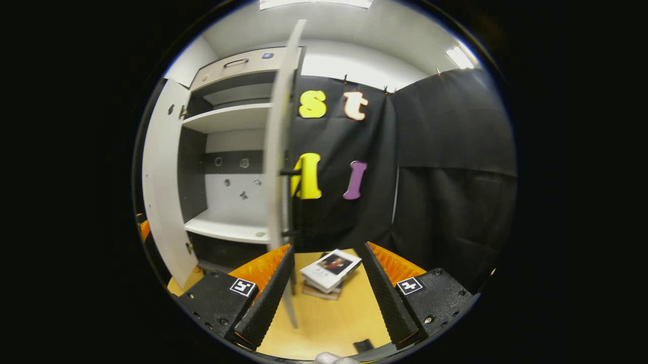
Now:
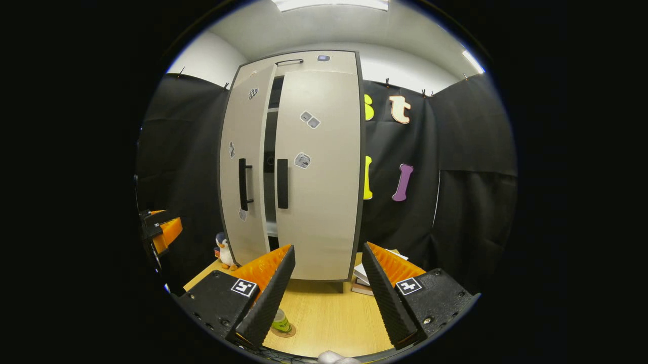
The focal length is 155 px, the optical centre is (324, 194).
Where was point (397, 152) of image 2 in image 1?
[349, 149]
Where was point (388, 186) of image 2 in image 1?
[339, 184]
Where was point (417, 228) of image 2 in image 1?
[375, 226]
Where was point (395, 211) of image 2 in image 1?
[348, 210]
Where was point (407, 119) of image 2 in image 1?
[362, 115]
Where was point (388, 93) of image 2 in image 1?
[343, 89]
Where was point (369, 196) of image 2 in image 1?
[317, 195]
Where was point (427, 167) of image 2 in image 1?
[383, 164]
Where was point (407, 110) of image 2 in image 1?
[363, 106]
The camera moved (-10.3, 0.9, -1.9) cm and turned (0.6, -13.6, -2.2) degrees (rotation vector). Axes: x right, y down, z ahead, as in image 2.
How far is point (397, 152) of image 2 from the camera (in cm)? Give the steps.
Match in image 1: (349, 149)
Lens distortion: too large to triangulate
Depth by eye ≈ 95.2 cm
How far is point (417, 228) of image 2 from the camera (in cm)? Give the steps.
Match in image 1: (375, 226)
Lens distortion: too large to triangulate
Depth by eye ≈ 102.0 cm
